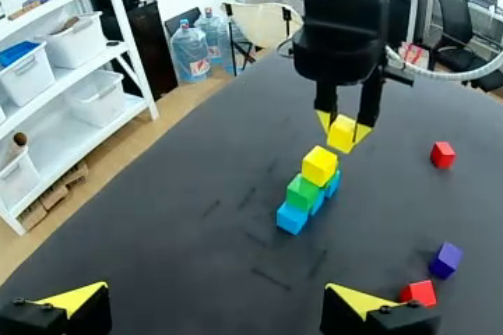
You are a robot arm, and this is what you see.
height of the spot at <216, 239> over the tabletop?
It's 0.0 centimetres up.

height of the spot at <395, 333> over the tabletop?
Its height is 24.6 centimetres.

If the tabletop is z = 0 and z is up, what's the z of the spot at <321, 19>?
Its height is 24.6 centimetres.

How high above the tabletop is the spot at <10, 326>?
It's 26.0 centimetres up.

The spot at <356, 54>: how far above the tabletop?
It's 23.4 centimetres up.

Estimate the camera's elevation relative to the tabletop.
It's 32.3 centimetres up.

